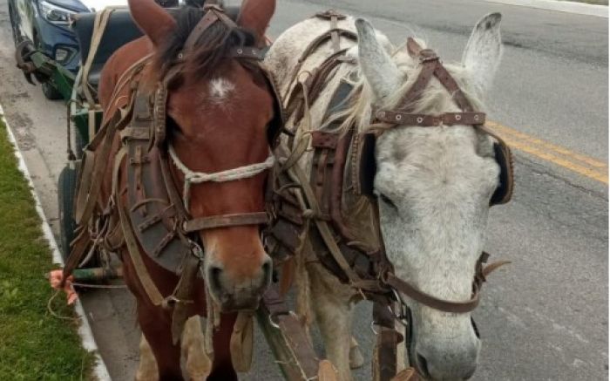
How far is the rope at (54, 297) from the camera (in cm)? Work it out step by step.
Opposite edges: (55, 291), (75, 321)
Physical size ≈ 21.9 cm
Apparent size = √((75 − 55)² + (321 − 291)²) = 36 px
Focal length ≈ 660 px
Depth = focal length × physical size ÷ apparent size = 660 × 21.9 ÷ 36 = 401.5 cm
